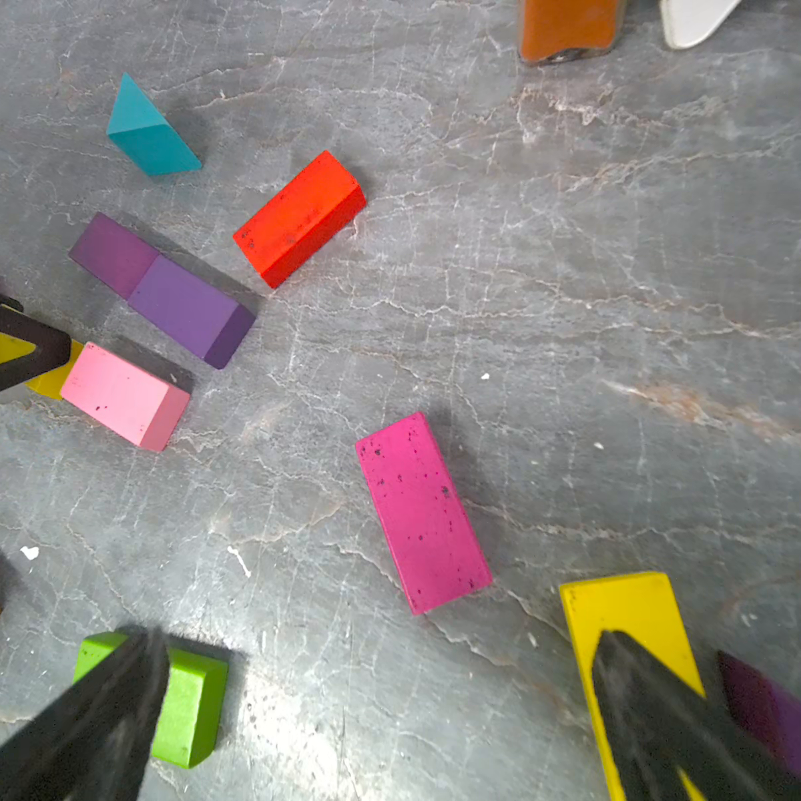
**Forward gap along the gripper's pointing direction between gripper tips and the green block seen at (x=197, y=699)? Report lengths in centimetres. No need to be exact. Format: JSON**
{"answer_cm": 4}

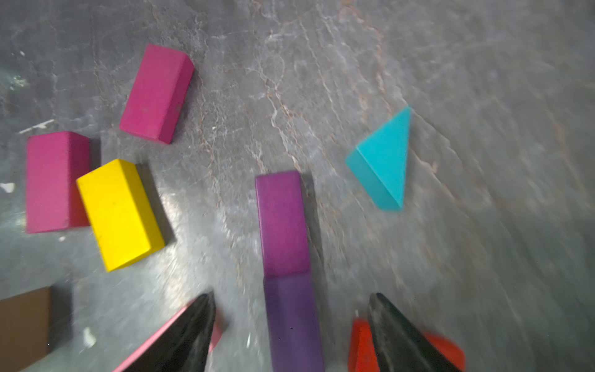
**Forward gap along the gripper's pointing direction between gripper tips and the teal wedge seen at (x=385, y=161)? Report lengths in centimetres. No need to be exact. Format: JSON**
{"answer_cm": 5}

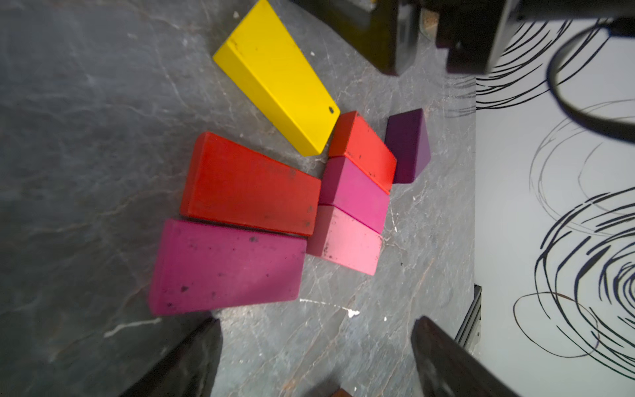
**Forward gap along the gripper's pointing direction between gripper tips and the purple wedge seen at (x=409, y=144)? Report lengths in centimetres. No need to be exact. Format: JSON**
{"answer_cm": 11}

